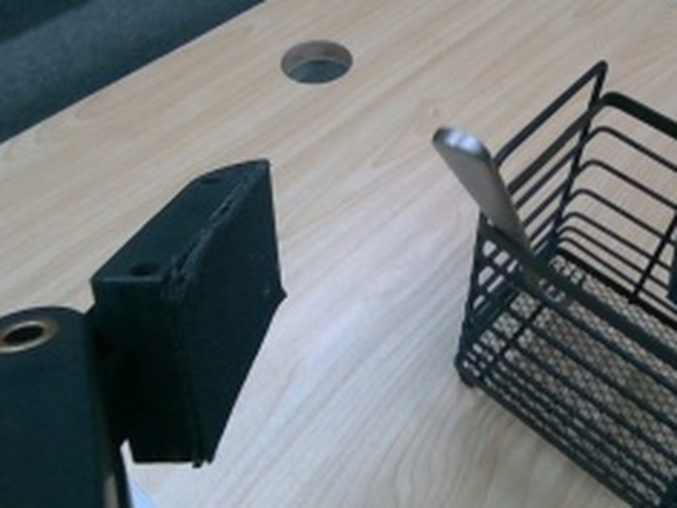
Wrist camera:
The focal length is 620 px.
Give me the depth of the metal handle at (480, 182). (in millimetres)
Somewhere near 135 mm.
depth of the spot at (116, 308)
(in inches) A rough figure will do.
The depth is 3 in.
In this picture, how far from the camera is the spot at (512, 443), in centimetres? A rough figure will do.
I'd estimate 27 cm.
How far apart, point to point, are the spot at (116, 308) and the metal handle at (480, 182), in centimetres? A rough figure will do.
They're about 8 cm apart.
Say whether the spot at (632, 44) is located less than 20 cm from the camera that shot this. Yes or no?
no
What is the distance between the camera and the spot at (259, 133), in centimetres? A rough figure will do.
Its depth is about 40 cm.
